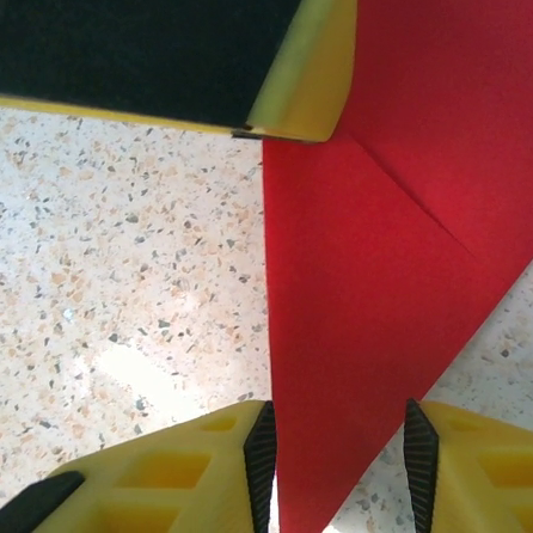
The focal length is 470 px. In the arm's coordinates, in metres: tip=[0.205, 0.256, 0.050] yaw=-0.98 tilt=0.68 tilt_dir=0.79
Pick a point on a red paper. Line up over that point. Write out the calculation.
Red paper: at (508, 73)
Spot straight below the gripper: (363, 402)
Error right in the image ≈ 0.047 m
Error up in the image ≈ 0.095 m
Image right, in the arm's axes = (cos(yaw), sin(yaw)) = (cos(-0.98), sin(-0.98)) = (0.557, -0.830)
Image up, in the arm's axes = (-sin(yaw), cos(yaw)) = (0.830, 0.557)
Move = error right × image right + error up × image up = 0.047 × (0.557, -0.830) + 0.095 × (0.830, 0.557) = (0.105, 0.014) m
Goal = tip + move = (0.205, 0.256) + (0.105, 0.014) = (0.310, 0.270) m
Length of the move = √(0.105² + 0.014²) = 0.106 m
Lined up to begin with (within 0.02 m)? 0.106 ≥ 0.02, so no
